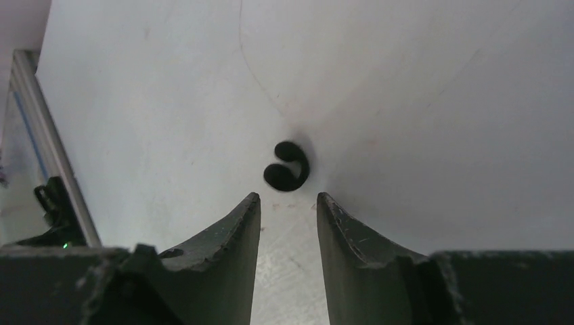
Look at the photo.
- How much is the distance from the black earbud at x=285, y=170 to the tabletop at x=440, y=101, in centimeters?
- Approx. 8.3 cm
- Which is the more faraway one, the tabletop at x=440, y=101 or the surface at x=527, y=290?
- The tabletop at x=440, y=101
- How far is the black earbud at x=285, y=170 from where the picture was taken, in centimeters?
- Approx. 16.2 cm
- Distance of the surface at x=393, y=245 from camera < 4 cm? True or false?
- False
